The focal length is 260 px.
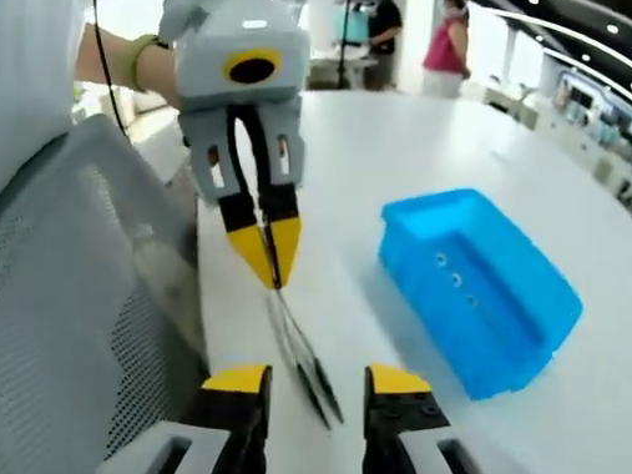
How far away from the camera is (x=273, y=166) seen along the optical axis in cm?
16.6

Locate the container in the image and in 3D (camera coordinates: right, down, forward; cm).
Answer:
(512, 316), at (17.6, 7.1, 18.2)

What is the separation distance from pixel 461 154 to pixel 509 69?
5.633 m

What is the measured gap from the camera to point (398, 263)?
0.663 ft

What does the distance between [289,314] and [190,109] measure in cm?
15.7

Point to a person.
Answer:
(453,41)

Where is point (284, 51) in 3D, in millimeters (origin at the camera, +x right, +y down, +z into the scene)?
(-15, -91, 106)

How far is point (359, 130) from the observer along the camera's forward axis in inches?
18.56

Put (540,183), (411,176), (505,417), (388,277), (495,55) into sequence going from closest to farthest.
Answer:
(505,417)
(388,277)
(411,176)
(540,183)
(495,55)

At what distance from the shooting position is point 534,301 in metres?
0.171

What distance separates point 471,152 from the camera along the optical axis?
0.445 m

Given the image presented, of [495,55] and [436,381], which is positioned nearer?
[436,381]

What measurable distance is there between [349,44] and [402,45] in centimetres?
249.8

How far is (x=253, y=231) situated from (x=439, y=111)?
2.416 feet

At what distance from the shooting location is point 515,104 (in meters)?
1.921

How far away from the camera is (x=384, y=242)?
0.216 meters

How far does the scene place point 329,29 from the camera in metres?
3.141

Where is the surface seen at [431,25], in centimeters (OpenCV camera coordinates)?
(153.4, -279.8, 241.5)

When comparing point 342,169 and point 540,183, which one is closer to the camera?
point 342,169
